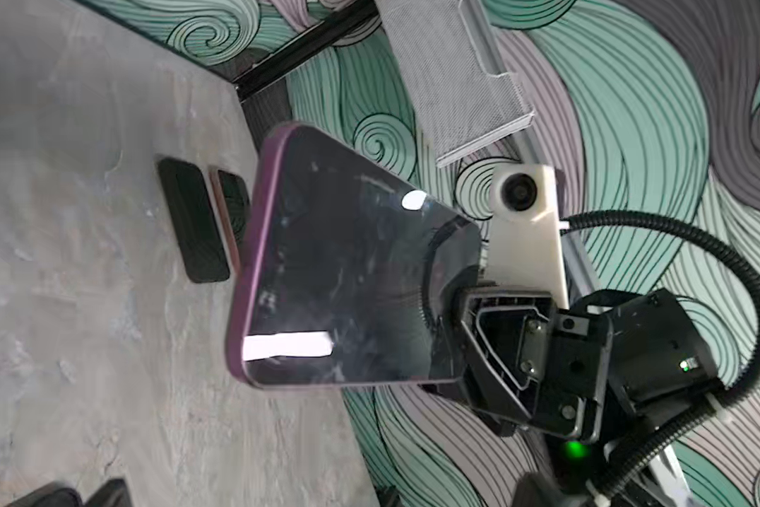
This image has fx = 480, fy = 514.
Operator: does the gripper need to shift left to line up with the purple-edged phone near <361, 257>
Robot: no
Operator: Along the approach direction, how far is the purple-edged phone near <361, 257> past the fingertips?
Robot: about 77 mm
